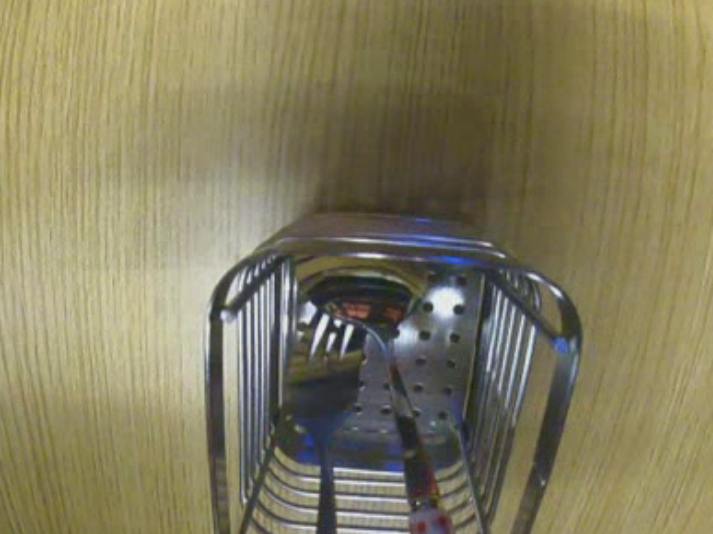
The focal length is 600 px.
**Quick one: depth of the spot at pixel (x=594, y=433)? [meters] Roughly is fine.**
About 0.22 meters.

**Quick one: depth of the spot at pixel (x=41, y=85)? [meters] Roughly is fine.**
About 0.21 meters.

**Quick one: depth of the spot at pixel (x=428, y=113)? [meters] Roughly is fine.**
About 0.20 meters.

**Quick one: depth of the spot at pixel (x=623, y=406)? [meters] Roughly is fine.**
About 0.21 meters.

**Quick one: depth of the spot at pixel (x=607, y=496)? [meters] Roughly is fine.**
About 0.22 meters.

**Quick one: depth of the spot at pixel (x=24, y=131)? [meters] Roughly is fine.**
About 0.21 meters.

